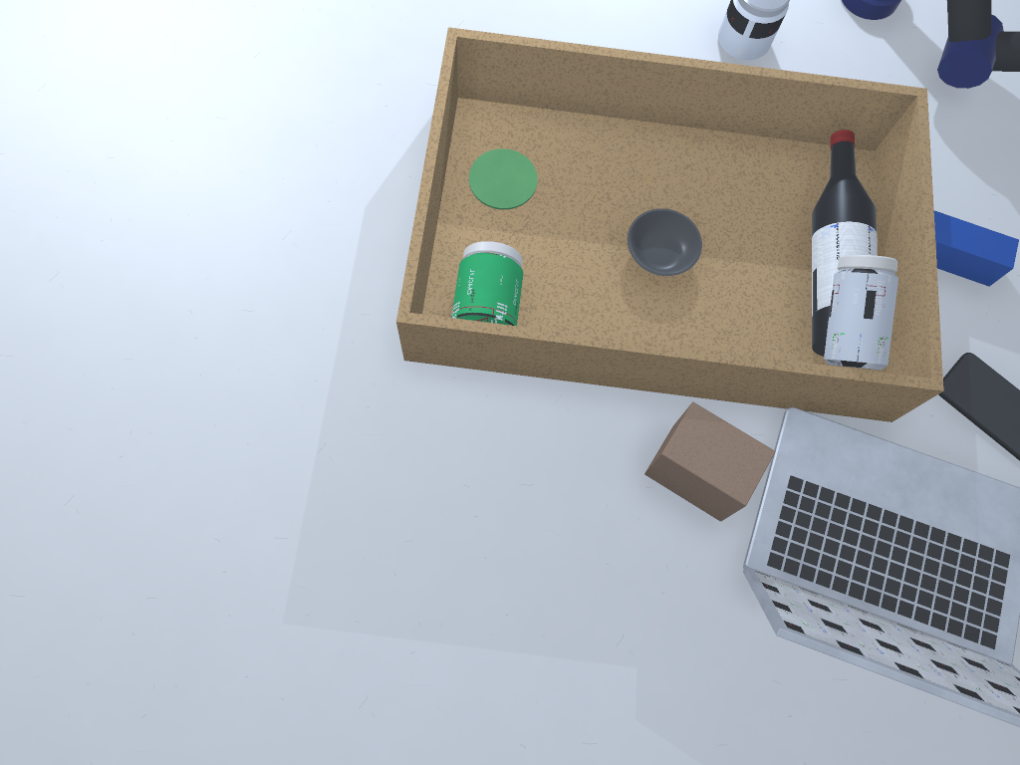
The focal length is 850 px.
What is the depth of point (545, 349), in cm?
94.7
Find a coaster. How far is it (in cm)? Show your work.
Pixel: (503, 178)
Opposite edges: (469, 179), (537, 179)
Apparent span = 537 - 469 = 68 px
Physical span ≈ 8.9 cm
Distance = focal length × physical span / apparent span = 850 × 8.9 / 68 = 111.2 cm
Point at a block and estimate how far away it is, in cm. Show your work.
Pixel: (972, 250)
Opposite edges: (961, 276), (978, 226)
Apparent span = √((978 - 961)² + (276 - 226)²) = 53 px
Physical span ≈ 6.6 cm
Distance = focal length × physical span / apparent span = 850 × 6.6 / 53 = 105.8 cm
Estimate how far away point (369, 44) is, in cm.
118.8
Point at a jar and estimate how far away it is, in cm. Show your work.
Pixel: (489, 284)
Opposite edges: (457, 277), (521, 286)
Apparent span = √((521 - 457)² + (286 - 277)²) = 65 px
Physical span ≈ 7.6 cm
Distance = focal length × physical span / apparent span = 850 × 7.6 / 65 = 99.4 cm
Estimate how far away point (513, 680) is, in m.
0.922
